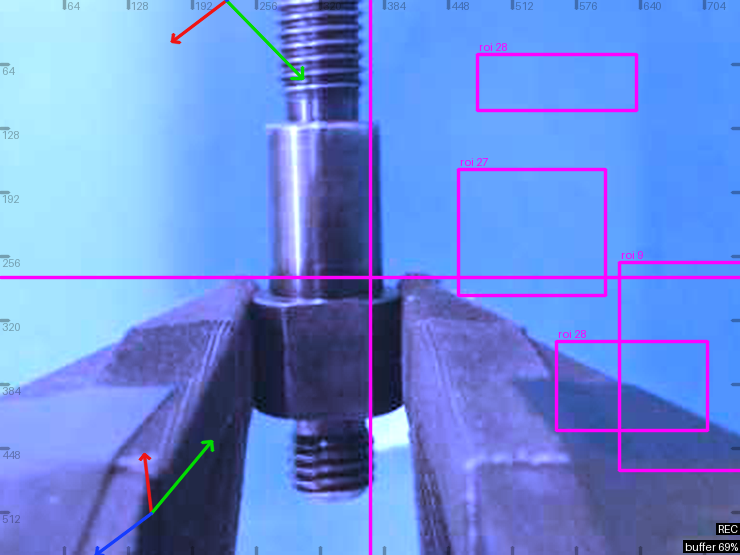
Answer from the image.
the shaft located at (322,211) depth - 153 mm
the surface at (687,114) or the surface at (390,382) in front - The surface at (390,382)
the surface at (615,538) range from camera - 75 mm
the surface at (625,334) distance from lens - 237 mm
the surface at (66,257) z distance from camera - 236 mm
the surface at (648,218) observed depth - 238 mm
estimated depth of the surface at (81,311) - 235 mm
